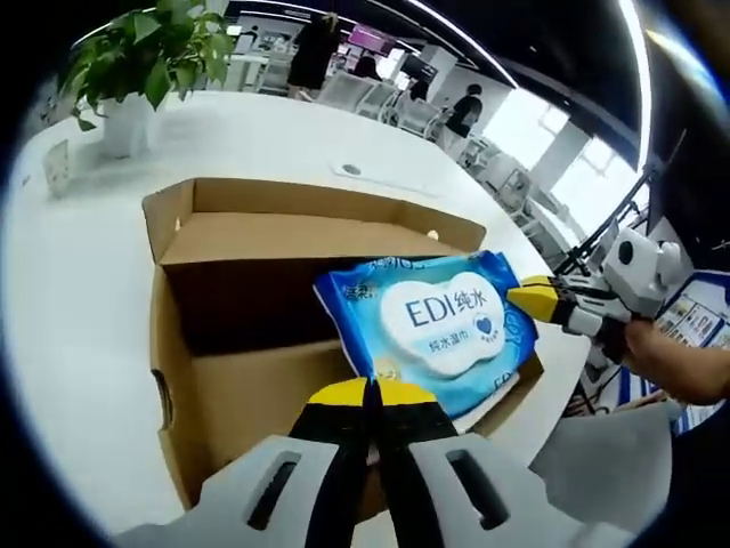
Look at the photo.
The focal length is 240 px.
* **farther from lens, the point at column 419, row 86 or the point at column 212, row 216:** the point at column 419, row 86
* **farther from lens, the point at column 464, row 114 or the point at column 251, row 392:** the point at column 464, row 114
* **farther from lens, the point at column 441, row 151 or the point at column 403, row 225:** the point at column 441, row 151
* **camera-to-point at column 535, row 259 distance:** 66 centimetres
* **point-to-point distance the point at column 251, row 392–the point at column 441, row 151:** 120 centimetres
